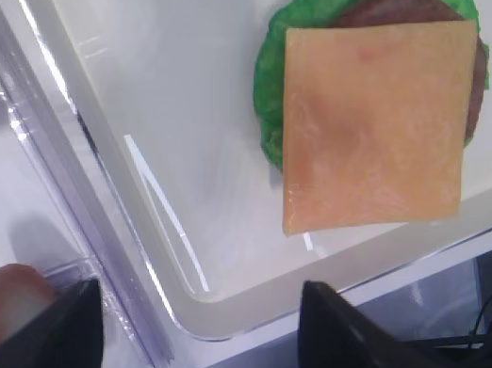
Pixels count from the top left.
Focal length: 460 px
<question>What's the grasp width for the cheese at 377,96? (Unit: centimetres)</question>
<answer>7.9 cm</answer>
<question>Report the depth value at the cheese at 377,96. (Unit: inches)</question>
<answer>7.8 in</answer>
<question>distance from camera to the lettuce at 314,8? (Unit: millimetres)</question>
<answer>208 mm</answer>
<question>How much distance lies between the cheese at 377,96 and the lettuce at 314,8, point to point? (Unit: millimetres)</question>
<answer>49 mm</answer>
